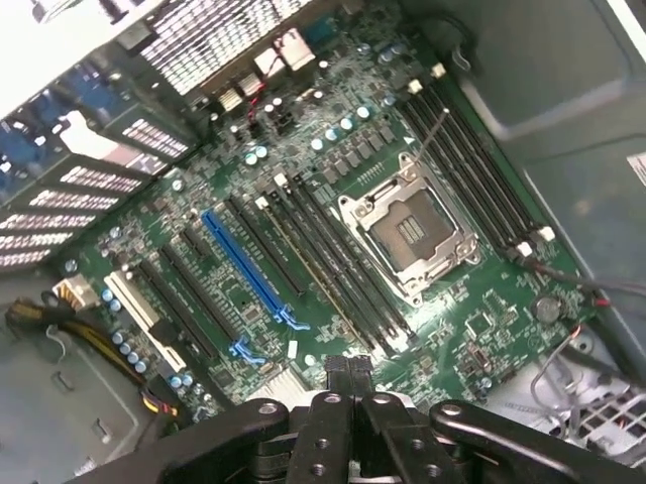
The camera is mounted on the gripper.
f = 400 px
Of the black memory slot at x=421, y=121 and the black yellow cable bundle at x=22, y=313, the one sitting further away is the black memory slot.
